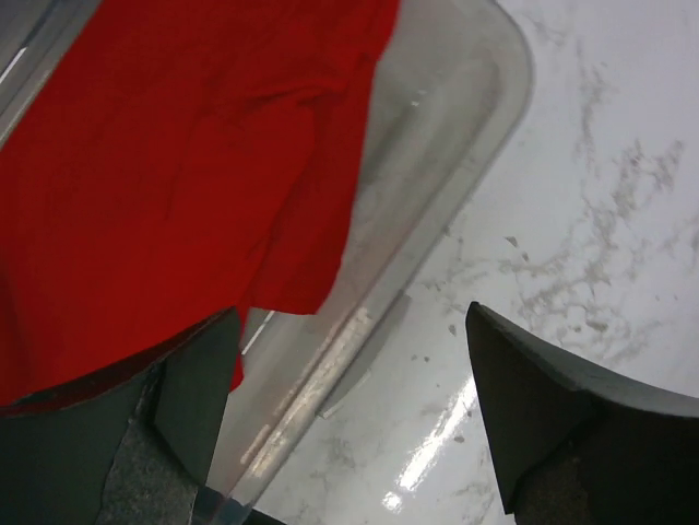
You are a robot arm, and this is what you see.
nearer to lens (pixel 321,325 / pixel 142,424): pixel 142,424
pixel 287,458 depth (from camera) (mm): 352
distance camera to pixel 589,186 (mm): 376
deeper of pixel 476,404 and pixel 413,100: pixel 476,404
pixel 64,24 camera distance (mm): 265
